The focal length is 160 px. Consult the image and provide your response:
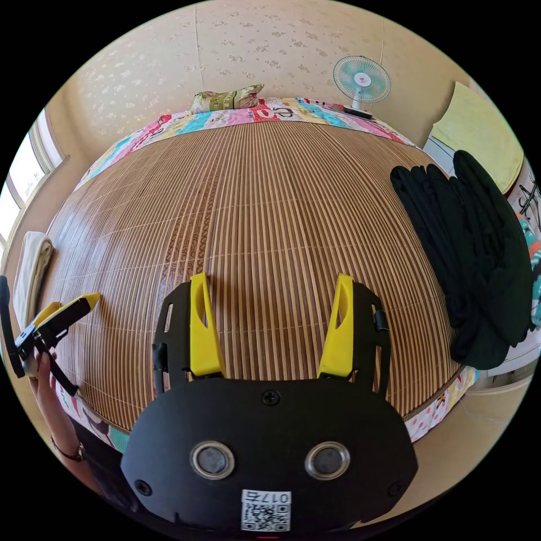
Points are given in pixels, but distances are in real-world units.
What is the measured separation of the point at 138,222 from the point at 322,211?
322mm

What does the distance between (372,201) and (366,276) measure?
6.73 inches

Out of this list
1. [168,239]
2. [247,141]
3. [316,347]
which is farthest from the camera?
[247,141]

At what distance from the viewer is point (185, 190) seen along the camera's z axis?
25.2 centimetres

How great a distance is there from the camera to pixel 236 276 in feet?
0.588

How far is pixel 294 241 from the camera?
201 mm

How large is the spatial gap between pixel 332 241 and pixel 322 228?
25mm

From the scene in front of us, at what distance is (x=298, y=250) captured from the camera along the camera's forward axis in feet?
0.641

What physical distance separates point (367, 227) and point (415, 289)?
119 millimetres

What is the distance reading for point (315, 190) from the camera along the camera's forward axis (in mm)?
247

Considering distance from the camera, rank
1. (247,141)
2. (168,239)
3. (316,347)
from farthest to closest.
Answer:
1. (247,141)
2. (168,239)
3. (316,347)

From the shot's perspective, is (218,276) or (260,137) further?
(260,137)

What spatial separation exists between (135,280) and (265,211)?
214 mm

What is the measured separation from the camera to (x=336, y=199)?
0.784ft

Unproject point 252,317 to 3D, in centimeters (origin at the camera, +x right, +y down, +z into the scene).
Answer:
(-2.0, 4.1, 16.0)

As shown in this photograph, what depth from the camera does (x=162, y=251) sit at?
0.196 m

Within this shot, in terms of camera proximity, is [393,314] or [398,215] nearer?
[393,314]

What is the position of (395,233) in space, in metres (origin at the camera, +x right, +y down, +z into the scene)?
(0.211, -0.075, 0.216)

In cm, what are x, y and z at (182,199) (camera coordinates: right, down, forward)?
(-16.0, -14.1, 24.2)

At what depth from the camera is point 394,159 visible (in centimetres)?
34.9

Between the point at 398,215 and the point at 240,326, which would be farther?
the point at 398,215

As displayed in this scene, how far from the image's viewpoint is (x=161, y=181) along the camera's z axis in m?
0.276

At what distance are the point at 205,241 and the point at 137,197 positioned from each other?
25.9 cm
